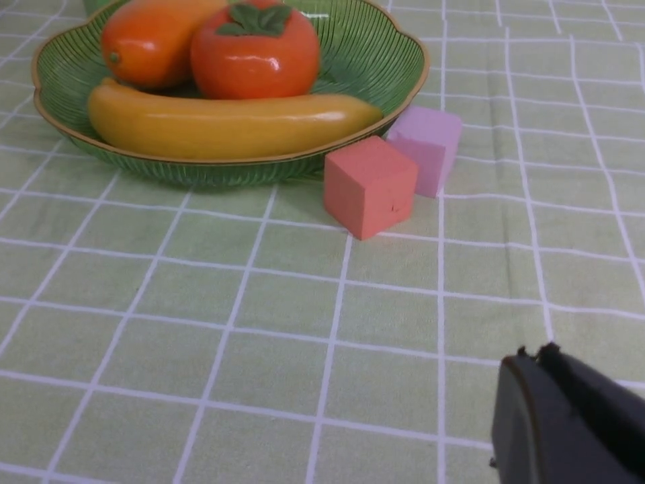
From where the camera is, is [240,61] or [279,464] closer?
[279,464]

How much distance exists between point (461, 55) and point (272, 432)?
0.355m

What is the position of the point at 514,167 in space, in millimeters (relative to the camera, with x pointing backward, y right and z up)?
(-377, 116, 45)

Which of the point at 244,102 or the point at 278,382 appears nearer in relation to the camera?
the point at 278,382

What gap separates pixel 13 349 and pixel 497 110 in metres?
0.333

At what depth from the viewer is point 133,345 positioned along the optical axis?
270mm

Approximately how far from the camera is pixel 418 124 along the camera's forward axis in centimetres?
34.8

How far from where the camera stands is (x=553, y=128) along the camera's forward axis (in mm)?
411

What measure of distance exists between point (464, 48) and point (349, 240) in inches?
9.91

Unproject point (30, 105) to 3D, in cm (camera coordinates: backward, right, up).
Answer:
(-42.3, -20.4, 9.5)

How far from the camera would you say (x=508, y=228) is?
0.335 meters

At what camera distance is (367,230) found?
0.322 metres

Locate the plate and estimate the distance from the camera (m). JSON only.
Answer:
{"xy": [392, 60], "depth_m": 0.428}

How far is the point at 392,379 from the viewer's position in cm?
26.0

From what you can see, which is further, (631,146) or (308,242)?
(631,146)

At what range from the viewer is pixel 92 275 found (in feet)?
0.990

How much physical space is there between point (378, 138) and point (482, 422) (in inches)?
6.34

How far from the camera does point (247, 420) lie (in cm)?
24.4
